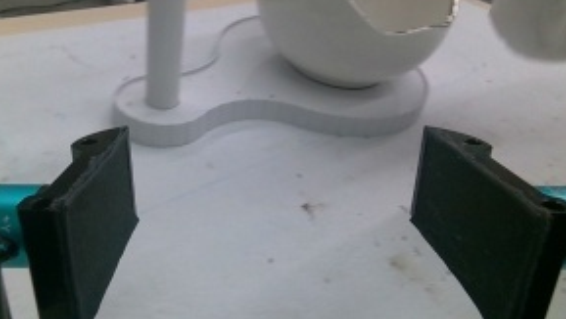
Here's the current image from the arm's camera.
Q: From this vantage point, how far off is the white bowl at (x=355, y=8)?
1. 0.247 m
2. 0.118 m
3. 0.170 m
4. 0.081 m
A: 1
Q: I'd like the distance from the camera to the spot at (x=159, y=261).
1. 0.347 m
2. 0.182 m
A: 2
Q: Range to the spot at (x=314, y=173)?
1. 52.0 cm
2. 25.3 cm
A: 2
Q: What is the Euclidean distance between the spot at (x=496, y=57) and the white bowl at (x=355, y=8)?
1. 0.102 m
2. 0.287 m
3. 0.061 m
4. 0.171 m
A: 2
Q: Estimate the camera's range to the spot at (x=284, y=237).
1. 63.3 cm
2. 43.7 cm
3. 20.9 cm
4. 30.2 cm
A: 3
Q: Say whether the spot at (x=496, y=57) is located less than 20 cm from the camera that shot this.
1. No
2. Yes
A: 1
